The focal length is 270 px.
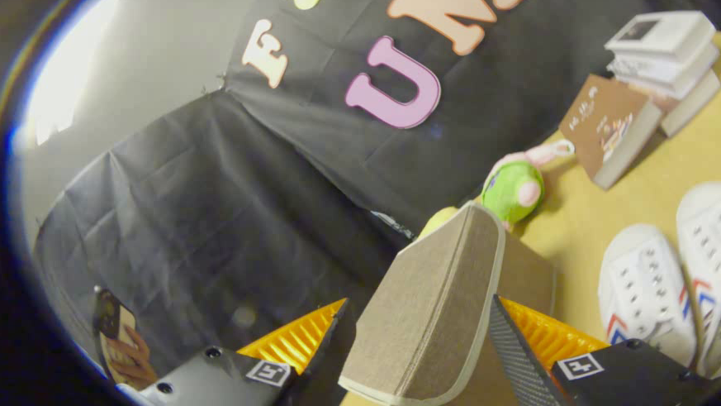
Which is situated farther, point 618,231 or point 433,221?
point 433,221

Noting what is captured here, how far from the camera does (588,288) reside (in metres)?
0.227

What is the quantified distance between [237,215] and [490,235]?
90.9 cm

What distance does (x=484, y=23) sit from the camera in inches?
21.46

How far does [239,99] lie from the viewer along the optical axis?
4.113 feet

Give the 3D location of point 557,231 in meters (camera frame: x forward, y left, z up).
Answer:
(0.353, -0.313, -0.056)

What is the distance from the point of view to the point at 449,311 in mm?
198

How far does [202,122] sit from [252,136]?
0.305 metres

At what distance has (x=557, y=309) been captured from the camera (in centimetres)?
25.4

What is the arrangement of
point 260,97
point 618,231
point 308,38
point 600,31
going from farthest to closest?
point 260,97 → point 308,38 → point 600,31 → point 618,231

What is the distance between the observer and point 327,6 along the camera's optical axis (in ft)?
2.407

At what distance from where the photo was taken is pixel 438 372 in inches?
6.31

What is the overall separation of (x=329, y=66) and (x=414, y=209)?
730 mm

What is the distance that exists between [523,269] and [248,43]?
1454mm

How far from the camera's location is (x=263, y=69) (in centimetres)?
106.3

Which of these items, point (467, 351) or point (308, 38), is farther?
point (308, 38)

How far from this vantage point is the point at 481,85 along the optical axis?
678mm

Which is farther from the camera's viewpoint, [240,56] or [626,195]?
[240,56]

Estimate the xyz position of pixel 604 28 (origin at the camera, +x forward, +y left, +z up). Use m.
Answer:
(0.340, -0.606, 0.558)

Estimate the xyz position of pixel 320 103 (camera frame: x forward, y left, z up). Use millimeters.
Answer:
(1028, 181, 452)

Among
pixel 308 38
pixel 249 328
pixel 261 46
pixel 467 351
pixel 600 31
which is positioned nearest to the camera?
pixel 467 351

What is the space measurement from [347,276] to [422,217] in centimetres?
40.9

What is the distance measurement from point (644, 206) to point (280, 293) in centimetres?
95.4
